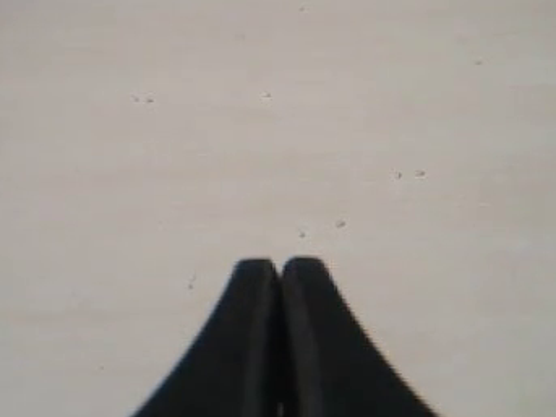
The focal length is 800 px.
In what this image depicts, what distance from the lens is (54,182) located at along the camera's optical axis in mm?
402

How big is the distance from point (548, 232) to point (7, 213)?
0.831ft

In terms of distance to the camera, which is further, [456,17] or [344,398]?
[456,17]

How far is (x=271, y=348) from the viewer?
0.310 feet

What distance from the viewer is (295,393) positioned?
0.295 feet

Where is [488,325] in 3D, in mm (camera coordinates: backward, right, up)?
(-330, 84, -46)

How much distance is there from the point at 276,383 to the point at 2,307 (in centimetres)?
27.5

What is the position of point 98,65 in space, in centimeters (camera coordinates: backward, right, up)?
(-48.3, -11.1, 8.7)

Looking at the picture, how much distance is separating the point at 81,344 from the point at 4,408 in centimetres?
3.6

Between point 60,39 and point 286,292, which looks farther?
point 60,39

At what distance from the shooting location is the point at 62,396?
312 millimetres

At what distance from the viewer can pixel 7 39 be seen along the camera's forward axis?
1.670 ft

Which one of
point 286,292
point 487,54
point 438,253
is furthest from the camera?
point 487,54

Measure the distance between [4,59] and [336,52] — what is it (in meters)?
0.208

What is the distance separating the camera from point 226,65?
1.572ft

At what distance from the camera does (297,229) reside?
1.225 ft

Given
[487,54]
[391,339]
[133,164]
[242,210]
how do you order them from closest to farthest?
[391,339] < [242,210] < [133,164] < [487,54]

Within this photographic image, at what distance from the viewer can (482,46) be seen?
1.599ft

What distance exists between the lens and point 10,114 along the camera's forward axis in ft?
1.465

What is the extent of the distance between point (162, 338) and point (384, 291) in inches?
3.70

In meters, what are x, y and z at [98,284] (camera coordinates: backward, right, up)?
(-0.352, -0.078, -0.032)

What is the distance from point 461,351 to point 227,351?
0.246 meters

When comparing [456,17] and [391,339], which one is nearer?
[391,339]
